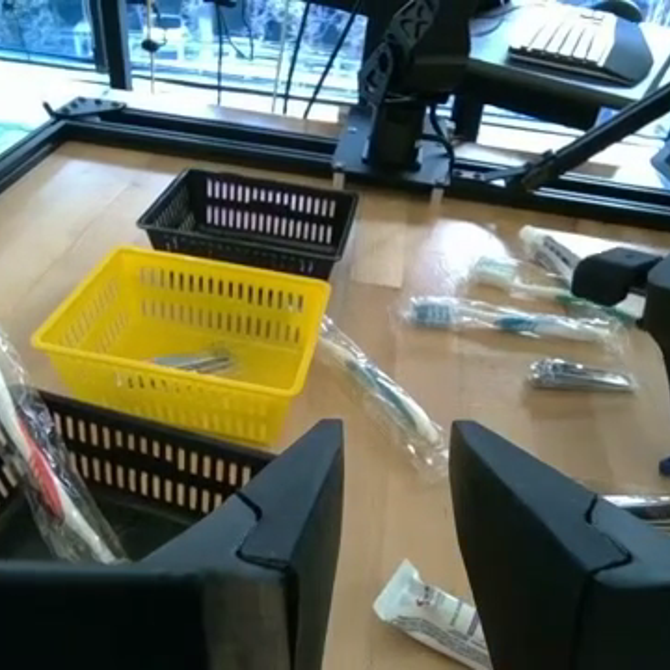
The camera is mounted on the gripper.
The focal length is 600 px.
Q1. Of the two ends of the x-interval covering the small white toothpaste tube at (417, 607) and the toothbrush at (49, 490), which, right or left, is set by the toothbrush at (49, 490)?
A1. Left

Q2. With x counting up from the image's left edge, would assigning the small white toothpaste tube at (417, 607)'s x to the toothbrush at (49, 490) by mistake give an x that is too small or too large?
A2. Too large

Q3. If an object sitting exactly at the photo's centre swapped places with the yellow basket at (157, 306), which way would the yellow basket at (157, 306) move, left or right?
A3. Right

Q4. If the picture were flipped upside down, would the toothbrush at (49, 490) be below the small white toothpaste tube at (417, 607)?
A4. Yes

